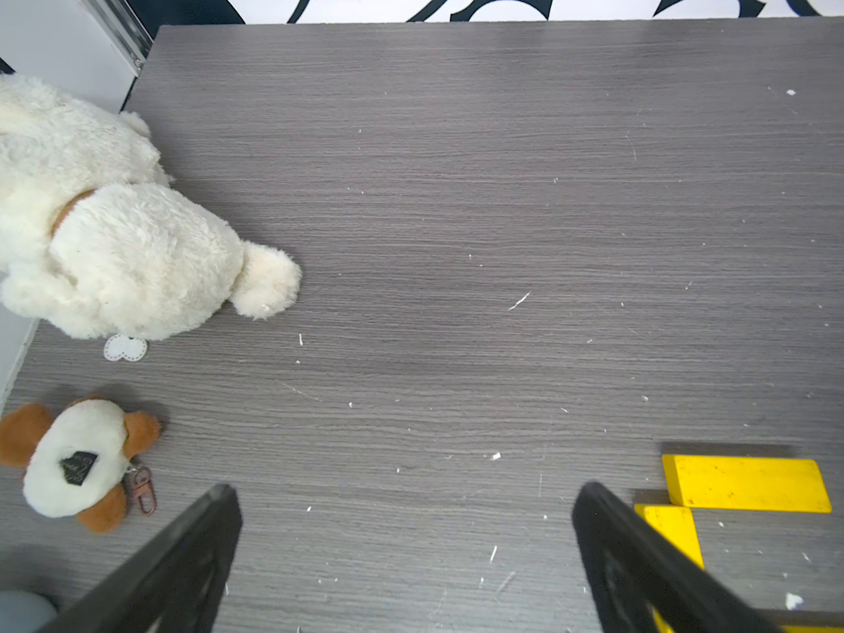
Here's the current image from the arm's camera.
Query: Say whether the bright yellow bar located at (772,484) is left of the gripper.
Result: No
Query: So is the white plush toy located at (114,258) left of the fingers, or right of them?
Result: Left
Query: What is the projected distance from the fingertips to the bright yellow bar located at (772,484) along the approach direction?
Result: 9.6 centimetres
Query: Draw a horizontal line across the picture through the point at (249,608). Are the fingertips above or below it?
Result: Above
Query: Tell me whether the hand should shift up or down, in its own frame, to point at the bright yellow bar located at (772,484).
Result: Down
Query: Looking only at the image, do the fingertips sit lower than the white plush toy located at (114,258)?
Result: Yes
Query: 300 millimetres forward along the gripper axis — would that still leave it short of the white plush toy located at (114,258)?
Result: No
